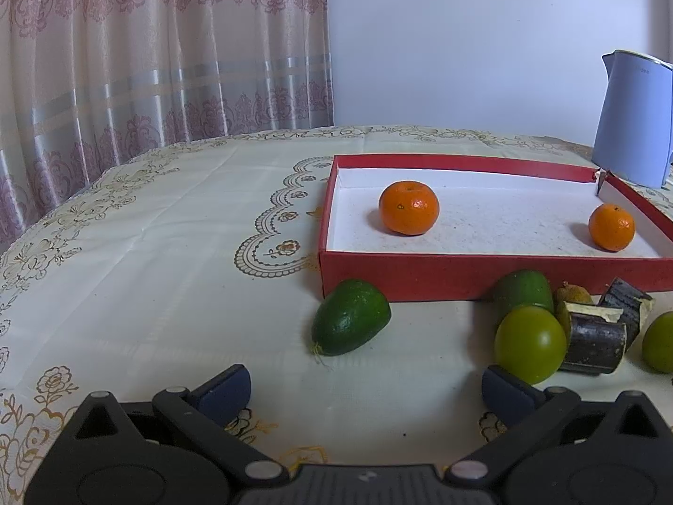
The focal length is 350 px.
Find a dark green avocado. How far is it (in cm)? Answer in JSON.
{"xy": [351, 316], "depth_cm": 15.7}
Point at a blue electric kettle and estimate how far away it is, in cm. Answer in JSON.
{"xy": [636, 120], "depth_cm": 39.7}
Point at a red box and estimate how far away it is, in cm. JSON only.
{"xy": [471, 273], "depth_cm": 18.3}
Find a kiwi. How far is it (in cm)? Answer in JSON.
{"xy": [572, 294], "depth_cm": 16.8}
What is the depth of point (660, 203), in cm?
36.8
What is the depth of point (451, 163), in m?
0.330
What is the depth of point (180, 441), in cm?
7.3
